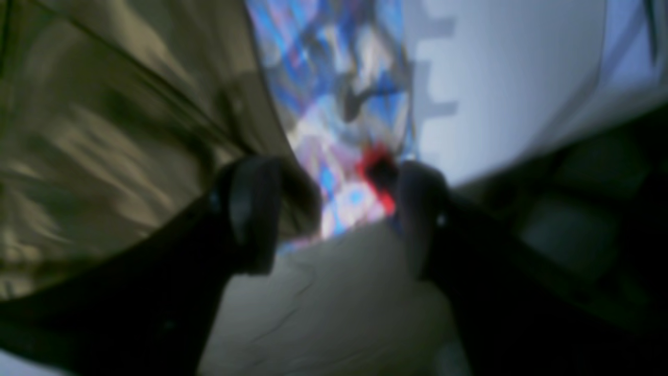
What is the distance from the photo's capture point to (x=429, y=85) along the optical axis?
234 mm

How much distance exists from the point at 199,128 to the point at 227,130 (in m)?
0.02

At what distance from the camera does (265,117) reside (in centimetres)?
19.9

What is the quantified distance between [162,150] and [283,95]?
0.275ft

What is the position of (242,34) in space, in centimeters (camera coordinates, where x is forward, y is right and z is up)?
(17.9, -5.7, 9.6)

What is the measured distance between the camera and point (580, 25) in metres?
0.26

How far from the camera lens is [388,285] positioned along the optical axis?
29.3 cm

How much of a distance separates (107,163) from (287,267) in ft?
0.48

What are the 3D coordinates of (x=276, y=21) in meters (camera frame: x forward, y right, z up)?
(0.183, -0.037, 0.107)

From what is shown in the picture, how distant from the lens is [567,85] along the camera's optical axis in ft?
0.92

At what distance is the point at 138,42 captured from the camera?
16.3cm

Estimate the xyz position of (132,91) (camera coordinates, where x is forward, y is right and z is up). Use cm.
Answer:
(15.8, -11.2, 5.4)

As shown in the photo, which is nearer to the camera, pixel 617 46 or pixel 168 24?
pixel 168 24

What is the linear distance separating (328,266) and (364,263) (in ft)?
0.12

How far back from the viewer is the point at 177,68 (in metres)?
0.17

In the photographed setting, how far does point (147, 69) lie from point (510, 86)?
0.29m

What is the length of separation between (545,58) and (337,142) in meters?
0.22

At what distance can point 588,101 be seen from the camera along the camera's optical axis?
0.959ft

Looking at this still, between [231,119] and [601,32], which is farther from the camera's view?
[601,32]

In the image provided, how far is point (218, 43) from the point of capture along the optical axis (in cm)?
17.6

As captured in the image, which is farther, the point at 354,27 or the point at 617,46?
the point at 617,46
